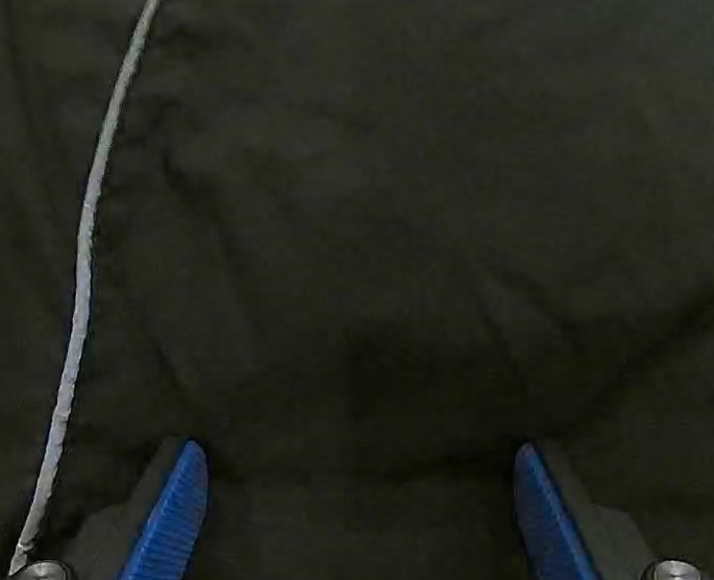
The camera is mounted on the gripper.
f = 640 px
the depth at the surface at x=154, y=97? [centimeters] around 12.9 cm
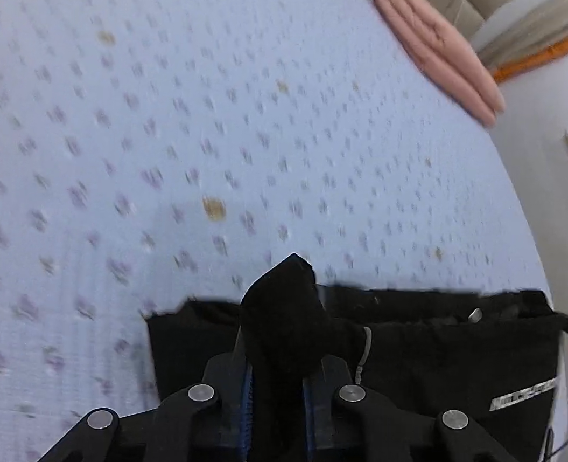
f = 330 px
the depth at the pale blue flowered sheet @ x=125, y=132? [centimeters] around 23.9 cm
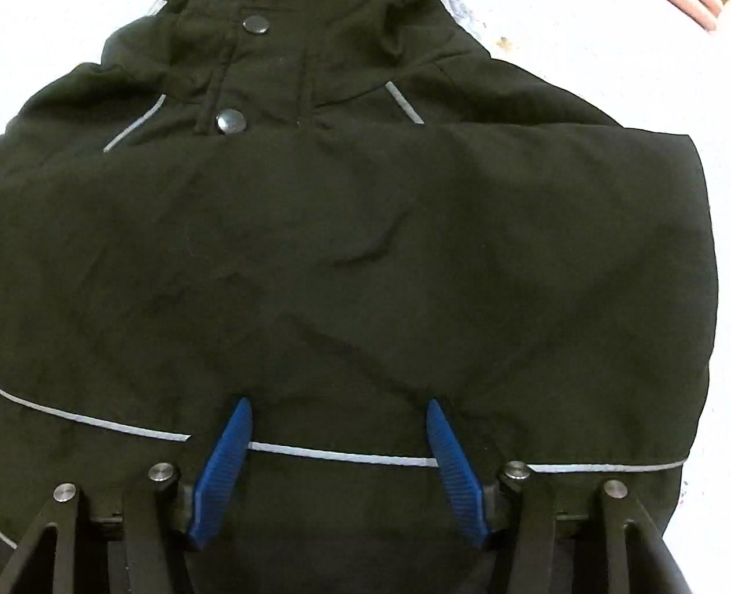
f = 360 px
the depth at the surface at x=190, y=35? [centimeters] around 14.4 cm
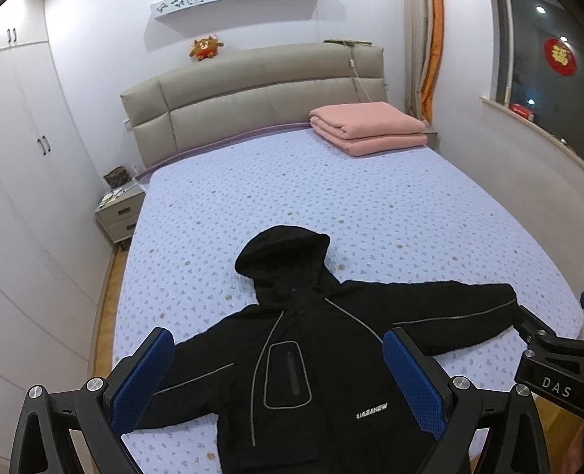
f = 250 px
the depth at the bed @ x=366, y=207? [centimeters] around 90.5 cm
